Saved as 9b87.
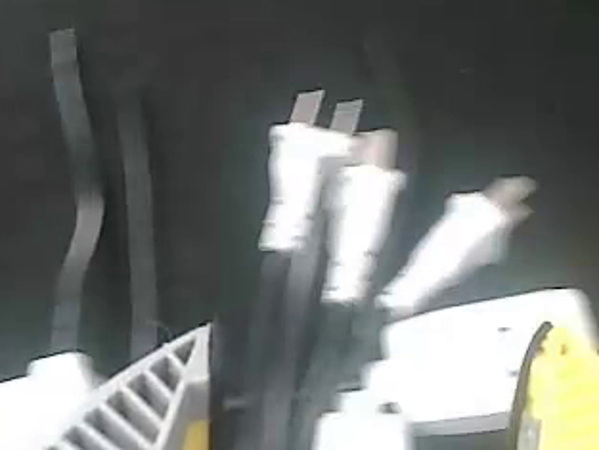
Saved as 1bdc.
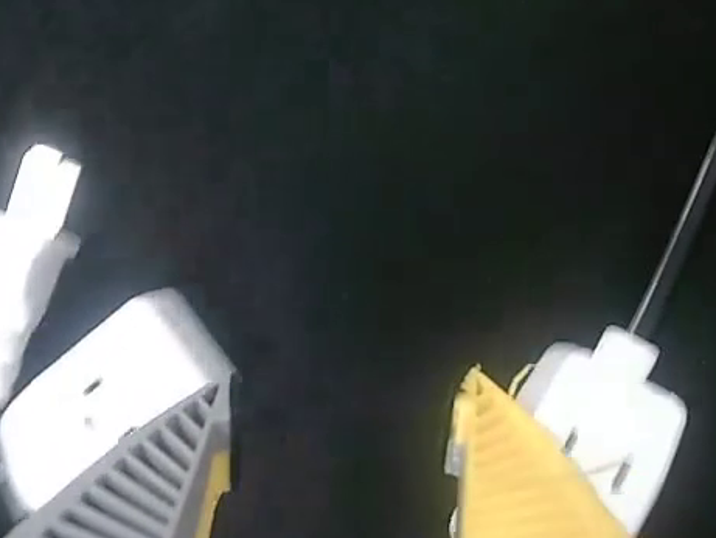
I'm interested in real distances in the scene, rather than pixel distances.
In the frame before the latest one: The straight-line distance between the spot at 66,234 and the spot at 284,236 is 7 cm.
